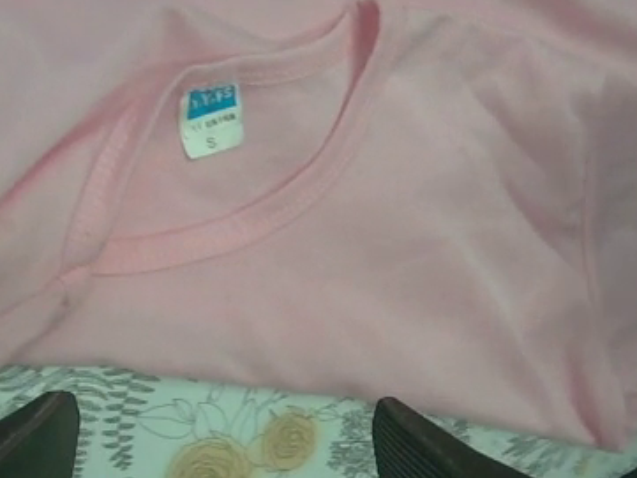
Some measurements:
Q: how far forward must the claw go to be level with the label
(a) 0.246m
(b) 0.157m
(c) 0.064m
(d) 0.100m
A: b
Q: How much lateral travel brings the tool tip in line with the label? [m]
A: left: 0.006m
Q: teleop check: sideways distance from claw to the pink cloth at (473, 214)?
(a) right: 0.121m
(b) left: 0.121m
A: a
Q: how much further does the gripper need to advance to be level with the pink cloth
(a) 0.105m
(b) 0.176m
(c) 0.063m
A: b
